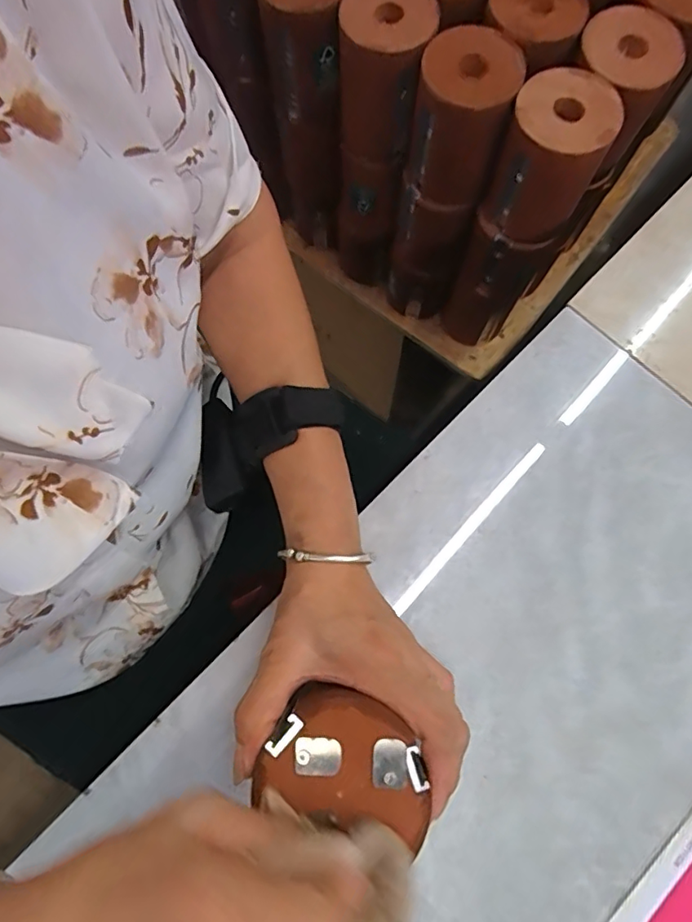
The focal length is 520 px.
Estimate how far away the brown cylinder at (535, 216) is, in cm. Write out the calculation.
Edges: (594, 74), (448, 334)
Physical size ~ 30.2 cm
Size in pixels = sqrt((594 - 448)**2 + (334 - 74)**2) = 298 px
Depth = focal length * physical size / size in pixels = 520 * 30.2 / 298 = 52.7 cm
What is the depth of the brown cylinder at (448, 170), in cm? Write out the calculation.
Edges: (490, 27), (390, 305)
Physical size ~ 30.2 cm
Size in pixels = sqrt((490 - 390)**2 + (305 - 27)**2) = 295 px
Depth = focal length * physical size / size in pixels = 520 * 30.2 / 295 = 53.2 cm
